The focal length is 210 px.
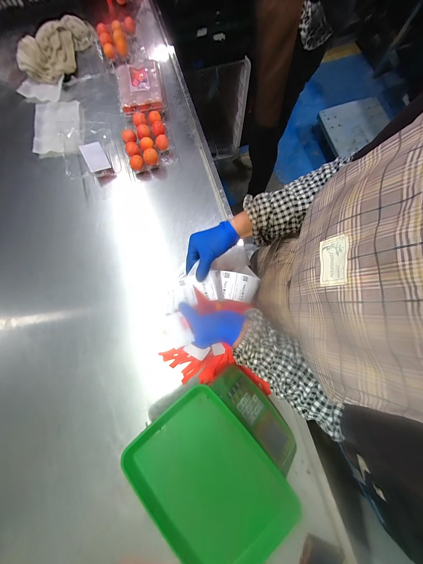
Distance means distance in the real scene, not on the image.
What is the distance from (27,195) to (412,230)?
0.86 metres

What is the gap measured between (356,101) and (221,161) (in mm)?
1024

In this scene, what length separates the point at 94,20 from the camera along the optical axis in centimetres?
76.0

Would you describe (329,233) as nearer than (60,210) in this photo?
Yes

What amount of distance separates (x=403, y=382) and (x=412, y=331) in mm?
44

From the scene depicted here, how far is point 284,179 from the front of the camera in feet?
5.17

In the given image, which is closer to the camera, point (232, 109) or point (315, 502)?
point (315, 502)

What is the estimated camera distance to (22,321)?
53.0 cm

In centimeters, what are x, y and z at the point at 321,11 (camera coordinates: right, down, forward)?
(32.6, -80.1, 61.3)

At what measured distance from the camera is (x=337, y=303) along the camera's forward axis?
0.710 feet

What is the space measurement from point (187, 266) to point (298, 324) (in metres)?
0.26

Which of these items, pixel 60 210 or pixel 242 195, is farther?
pixel 242 195

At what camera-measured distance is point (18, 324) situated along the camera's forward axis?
529 mm

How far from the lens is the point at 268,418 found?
1.568 ft

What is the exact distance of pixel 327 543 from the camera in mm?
472

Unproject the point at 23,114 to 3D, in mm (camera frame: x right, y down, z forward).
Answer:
(-606, -542, 669)

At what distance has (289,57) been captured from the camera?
718 mm

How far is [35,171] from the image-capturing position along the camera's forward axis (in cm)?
63.5

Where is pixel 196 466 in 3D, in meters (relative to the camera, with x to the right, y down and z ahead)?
(-0.029, 0.360, 0.403)

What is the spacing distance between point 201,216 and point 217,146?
121.3 centimetres

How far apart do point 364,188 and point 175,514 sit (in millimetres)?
586

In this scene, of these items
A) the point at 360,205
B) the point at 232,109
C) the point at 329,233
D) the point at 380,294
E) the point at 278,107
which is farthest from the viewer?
the point at 232,109

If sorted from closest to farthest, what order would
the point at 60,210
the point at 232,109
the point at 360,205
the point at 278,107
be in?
1. the point at 360,205
2. the point at 60,210
3. the point at 278,107
4. the point at 232,109
